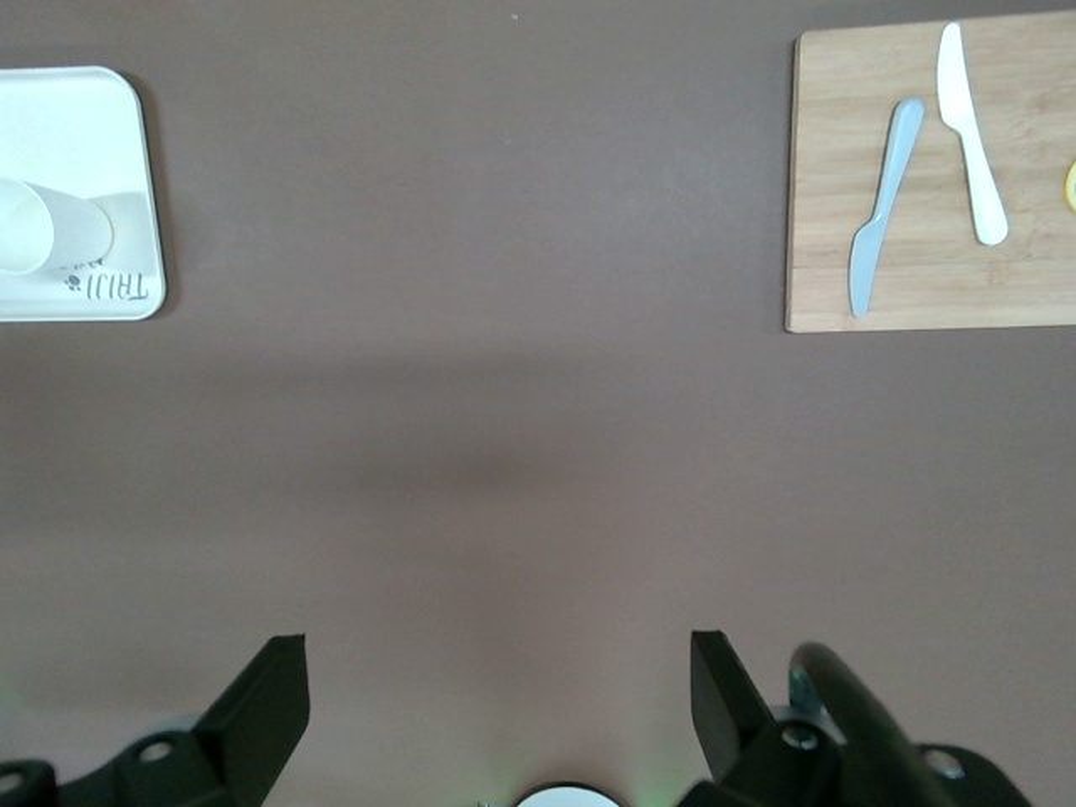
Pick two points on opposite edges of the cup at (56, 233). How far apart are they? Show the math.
True size ~ 6.7 cm
Opposite edges: (56, 190), (56, 268)
Apparent size = 268 - 190 = 78 px
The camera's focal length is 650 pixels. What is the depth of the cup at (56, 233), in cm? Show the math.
Distance from the camera = focal length * true size / apparent size = 650 * 6.7 / 78 = 55.8 cm
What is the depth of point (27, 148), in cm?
58.8
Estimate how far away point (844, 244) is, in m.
0.536
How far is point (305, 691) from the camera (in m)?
0.149
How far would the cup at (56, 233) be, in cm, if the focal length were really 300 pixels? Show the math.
Distance from the camera = focal length * true size / apparent size = 300 * 6.7 / 78 = 25.8 cm
